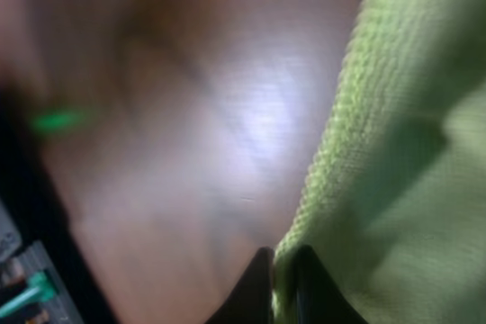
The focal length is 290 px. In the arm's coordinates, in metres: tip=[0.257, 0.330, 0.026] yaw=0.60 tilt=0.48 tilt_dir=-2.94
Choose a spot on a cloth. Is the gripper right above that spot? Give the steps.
Cloth: at (432, 220)
Going straight down, the gripper lands at: (316, 223)
Offset right in the image ≈ 0.044 m
Offset up in the image ≈ 0.010 m
Image right, in the arm's axes = (cos(yaw), sin(yaw)) = (cos(0.60), sin(0.60)) = (0.825, 0.565)
Image up, in the arm's axes = (-sin(yaw), cos(yaw)) = (-0.565, 0.825)
Move = offset right × image right + offset up × image up = 0.044 × (0.825, 0.565) + 0.010 × (-0.565, 0.825) = (0.031, 0.033) m
New position = tip + move = (0.257, 0.330) + (0.031, 0.033) = (0.288, 0.363) m
Distance to move = √(0.031² + 0.033²) = 0.045 m
Lined up (within 0.02 m)? 0.045 ≥ 0.02, so no
